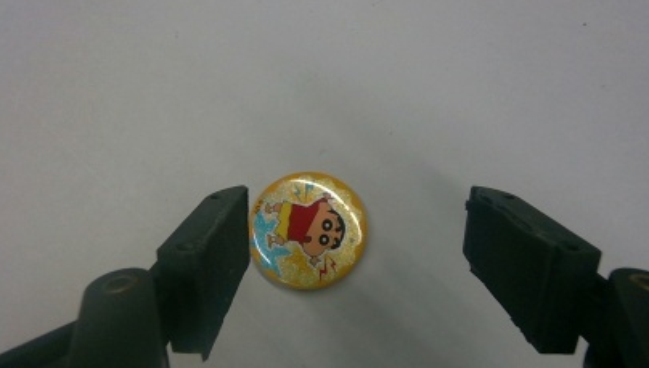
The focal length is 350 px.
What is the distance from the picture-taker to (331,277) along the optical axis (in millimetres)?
123

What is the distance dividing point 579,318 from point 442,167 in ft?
0.277

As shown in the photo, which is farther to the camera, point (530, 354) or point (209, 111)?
point (209, 111)

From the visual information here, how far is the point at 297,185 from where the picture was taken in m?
0.132

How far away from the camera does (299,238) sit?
126 mm

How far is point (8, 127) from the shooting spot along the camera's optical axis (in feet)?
0.466

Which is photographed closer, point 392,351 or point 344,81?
point 392,351

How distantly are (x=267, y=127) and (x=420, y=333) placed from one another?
0.323 ft

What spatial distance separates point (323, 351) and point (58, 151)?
5.09 inches

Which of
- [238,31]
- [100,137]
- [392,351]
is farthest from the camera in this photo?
[238,31]

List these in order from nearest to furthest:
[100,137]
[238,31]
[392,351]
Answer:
1. [392,351]
2. [100,137]
3. [238,31]

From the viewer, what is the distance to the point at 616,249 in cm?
13.6

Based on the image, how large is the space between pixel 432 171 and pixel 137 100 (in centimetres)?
12.8

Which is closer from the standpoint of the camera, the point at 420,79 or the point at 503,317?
the point at 503,317

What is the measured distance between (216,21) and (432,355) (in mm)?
168

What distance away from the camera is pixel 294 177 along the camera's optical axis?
134mm

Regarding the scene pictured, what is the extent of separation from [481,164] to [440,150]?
17 mm

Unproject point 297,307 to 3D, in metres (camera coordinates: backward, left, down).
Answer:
(-0.123, 0.009, 0.044)

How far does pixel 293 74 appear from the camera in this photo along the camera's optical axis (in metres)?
0.155

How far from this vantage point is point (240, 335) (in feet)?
0.393

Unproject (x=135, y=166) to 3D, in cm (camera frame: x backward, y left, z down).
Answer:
(-13.8, 7.5, -0.7)

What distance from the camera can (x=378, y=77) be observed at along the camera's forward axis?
0.511 ft

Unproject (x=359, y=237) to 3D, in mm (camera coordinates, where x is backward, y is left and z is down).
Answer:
(-127, -13, 19)
